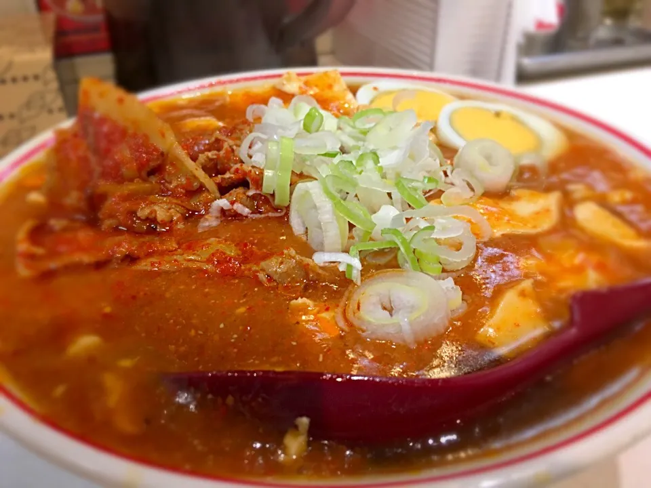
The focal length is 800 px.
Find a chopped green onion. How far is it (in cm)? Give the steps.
Position in the image: (284, 172)
Opposite edges: (281, 206), (287, 137)
Apparent span = √((287 − 281)² + (206 − 137)²) = 69 px
Actual span ≈ 2.2 cm
Depth = focal length × actual span ÷ apparent span = 800 × 2.2 ÷ 69 = 25.5 cm
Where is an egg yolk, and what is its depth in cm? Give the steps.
Position in the image: (495, 129)
Opposite edges: (450, 115), (541, 143)
Apparent span = √((541 − 450)² + (143 − 115)²) = 95 px
Actual span ≈ 3.6 cm
Depth = focal length × actual span ÷ apparent span = 800 × 3.6 ÷ 95 = 30.3 cm
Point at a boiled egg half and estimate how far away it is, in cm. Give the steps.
Position in the image: (498, 127)
Opposite edges: (439, 116), (566, 141)
Apparent span = √((566 − 439)² + (141 − 116)²) = 129 px
Actual span ≈ 5.0 cm
Depth = focal length × actual span ÷ apparent span = 800 × 5.0 ÷ 129 = 31.0 cm
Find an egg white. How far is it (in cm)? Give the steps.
Position in the image: (528, 119)
Opposite edges: (439, 118), (565, 135)
Apparent span = √((565 − 439)² + (135 − 118)²) = 127 px
Actual span ≈ 4.8 cm
Depth = focal length × actual span ÷ apparent span = 800 × 4.8 ÷ 127 = 30.2 cm
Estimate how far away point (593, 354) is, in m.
0.219
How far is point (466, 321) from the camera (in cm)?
22.7
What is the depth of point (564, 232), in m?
0.261
